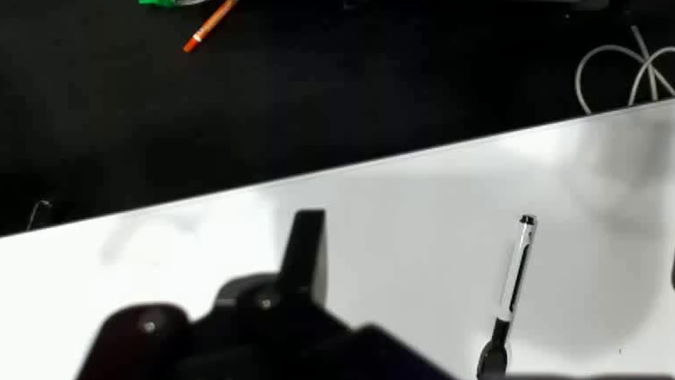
### For this image, determine the depth of the white table seen at (390, 221).
A: 5.2 inches B: 9.6 inches C: 2.8 inches D: 17.8 inches
D

### From the camera's point of view, how much farther is the spot at (299, 80) than the pen seen at (510, 295)?
A: 26.7 inches B: 5.1 inches C: 8.9 inches D: 15.4 inches
A

### Could you check which is nearer to the camera, the spot at (18, 58) or the spot at (663, 141)?
A: the spot at (663, 141) B: the spot at (18, 58)
A

### Can you tell if the spot at (537, 224) is closer to the camera than the spot at (63, 188)?
A: Yes B: No
A

### Give the depth of the spot at (157, 265) relative to the camera.
A: 10.3 inches B: 31.2 inches C: 17.9 inches D: 5.9 inches
C

### Does the spot at (347, 330) sit beyond the 3 inches mark from the camera?
A: No B: Yes
B

### Distance of the pen seen at (510, 295) relative to the spot at (299, 80)?
A: 45.3 inches B: 29.5 inches
B

